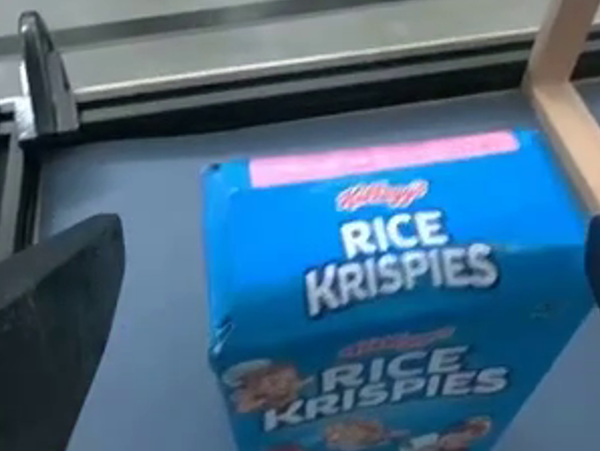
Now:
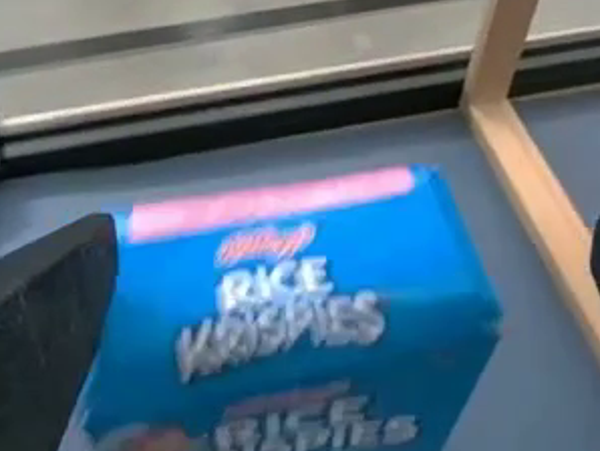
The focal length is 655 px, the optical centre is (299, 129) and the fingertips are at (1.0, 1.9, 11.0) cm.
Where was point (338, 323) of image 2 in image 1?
[452, 272]
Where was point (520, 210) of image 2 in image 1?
[583, 188]
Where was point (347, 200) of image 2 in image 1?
[457, 157]
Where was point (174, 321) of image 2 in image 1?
[300, 262]
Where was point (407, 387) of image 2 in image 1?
[505, 339]
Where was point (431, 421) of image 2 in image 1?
[520, 375]
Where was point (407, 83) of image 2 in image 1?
[469, 62]
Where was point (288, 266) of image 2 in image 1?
[404, 218]
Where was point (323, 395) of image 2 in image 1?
[427, 342]
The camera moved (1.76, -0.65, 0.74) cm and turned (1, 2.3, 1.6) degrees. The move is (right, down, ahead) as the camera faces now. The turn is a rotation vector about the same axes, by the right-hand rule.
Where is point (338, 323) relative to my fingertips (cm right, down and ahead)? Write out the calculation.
In image 1: (452, 272)
Lens distortion: small
Without the rotation = (452, 272) rotated by (-1, -2.3, -1.6) degrees = (429, 279)
Parallax in x = 429 - 338 = 91 px
Pixels from centre = 429 - 299 = 130 px
Depth = (focal length × move right - pixels from centre × move ahead) / parallax = (655 × 1.76 - 130 × 0.74) / 91 = (1152.8 - 96.2) / 91 = 1056.6 / 91 = 11.6 cm
Right of the camera = (x - centre x) × depth / focal length = (338 - 299) × 11.6 / 655 = 0.7 cm
Down from the camera = (y - centre y) × depth / focal length = (323 - 129) × 11.6 / 655 = 3.4 cm
Offset = (right, down, depth) - fingertips = (0.7, 3.4, 11.6) - (1.0, 1.9, 11.0) = (-0.3, 1.5, 0.6) cm
Between the fingers? maybe
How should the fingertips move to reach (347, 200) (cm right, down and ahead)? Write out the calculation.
In image 1: (457, 157)
Lens distortion: small
Without the rotation = (457, 157) rotated by (-1, -2.3, -1.6) degrees = (430, 164)
Parallax in x = 430 - 347 = 83 px
Pixels from centre = 430 - 299 = 131 px
Depth = (focal length × move right - pixels from centre × move ahead) / parallax = (655 × 1.76 - 131 × 0.74) / 83 = (1152.8 - 96.94) / 83 = 1055.86 / 83 = 12.7 cm
Right of the camera = (x - centre x) × depth / focal length = (347 - 299) × 12.7 / 655 = 0.9 cm
Down from the camera = (y - centre y) × depth / focal length = (200 - 129) × 12.7 / 655 = 1.4 cm
Offset = (right, down, depth) - fingertips = (0.9, 1.4, 12.7) - (1.0, 1.9, 11.0) = (-0.1, -0.5, 1.7) cm
Between the fingers? no
